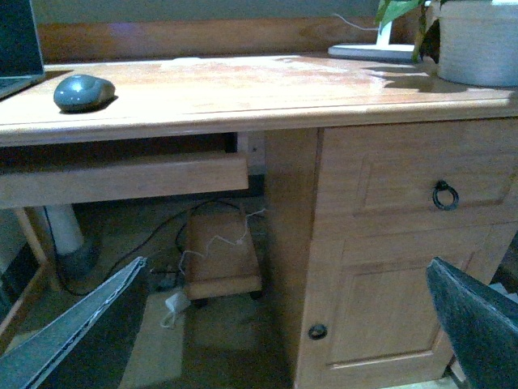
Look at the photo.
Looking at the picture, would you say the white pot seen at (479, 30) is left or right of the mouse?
right
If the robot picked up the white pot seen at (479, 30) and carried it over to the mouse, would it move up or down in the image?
down
